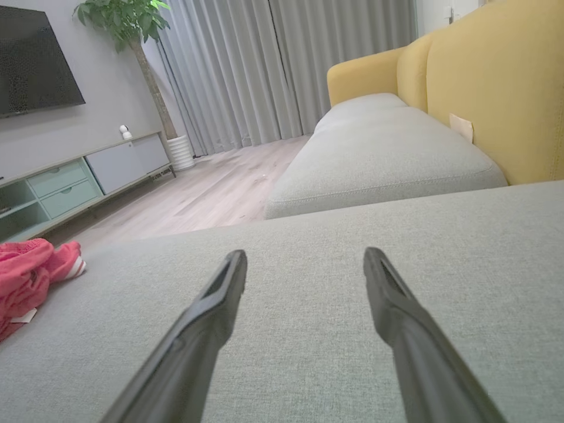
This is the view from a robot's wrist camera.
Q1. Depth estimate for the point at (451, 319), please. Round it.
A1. roughly 21 centimeters

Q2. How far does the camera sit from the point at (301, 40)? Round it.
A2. roughly 351 centimeters

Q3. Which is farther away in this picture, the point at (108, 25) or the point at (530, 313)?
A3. the point at (108, 25)

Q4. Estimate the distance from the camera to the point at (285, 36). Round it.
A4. roughly 353 centimeters

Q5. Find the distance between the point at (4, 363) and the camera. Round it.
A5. roughly 32 centimeters

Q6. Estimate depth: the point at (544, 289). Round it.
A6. roughly 21 centimeters

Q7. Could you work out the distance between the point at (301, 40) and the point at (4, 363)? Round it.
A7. roughly 389 centimeters

